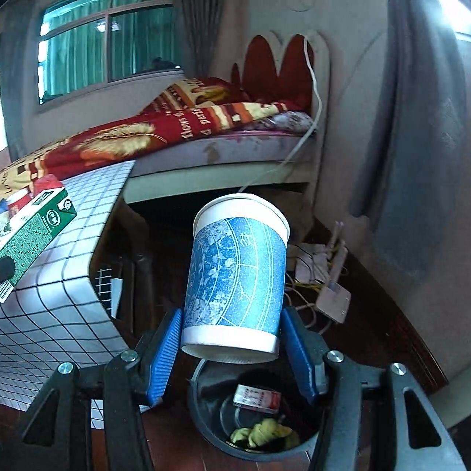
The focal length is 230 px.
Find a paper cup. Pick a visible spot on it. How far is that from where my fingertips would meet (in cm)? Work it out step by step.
Where the fingertips would meet: pixel (232, 316), depth ≈ 12.9 cm
Paper cup: pixel (237, 276), depth ≈ 10.5 cm
Forward = object depth − fingertip depth = 10.5 − 12.9 = -2.4 cm
Right of the fingertips ≈ 0.2 cm
Down from the fingertips ≈ -2.6 cm
Total distance = √(forward² + right² + down²) = √((-2.4)² + 0.2² + (-2.6)²) = 3.5 cm
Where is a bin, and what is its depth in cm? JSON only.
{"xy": [213, 405], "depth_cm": 45.2}
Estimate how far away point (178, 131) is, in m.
0.64
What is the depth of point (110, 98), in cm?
148.1
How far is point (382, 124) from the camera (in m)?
0.37
